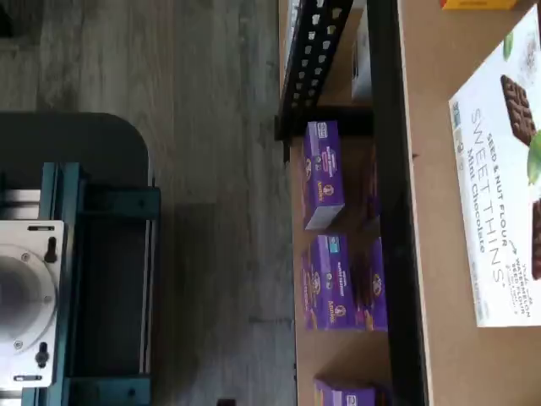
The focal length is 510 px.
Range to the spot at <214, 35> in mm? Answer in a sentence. The depth is 1145 millimetres.
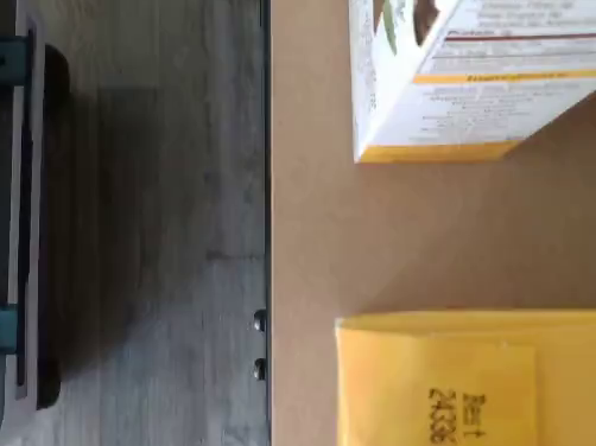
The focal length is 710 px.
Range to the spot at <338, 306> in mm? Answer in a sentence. The depth is 251 millimetres.
